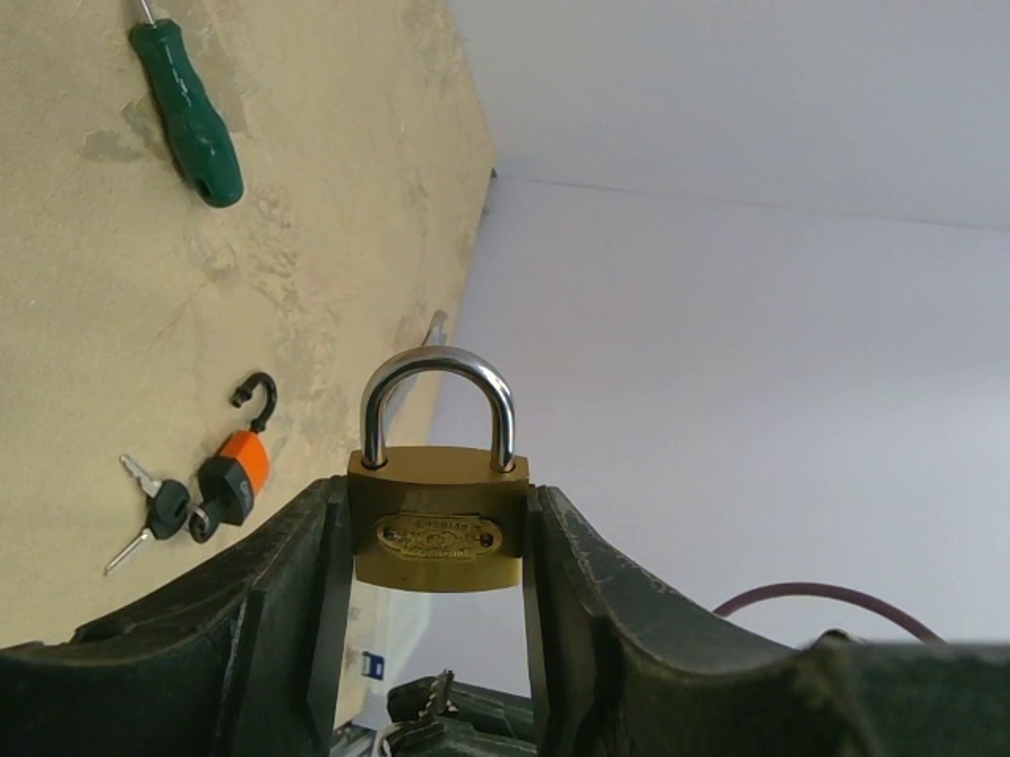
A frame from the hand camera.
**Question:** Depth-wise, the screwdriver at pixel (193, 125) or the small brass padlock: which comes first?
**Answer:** The small brass padlock.

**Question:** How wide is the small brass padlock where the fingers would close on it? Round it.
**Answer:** 4 centimetres.

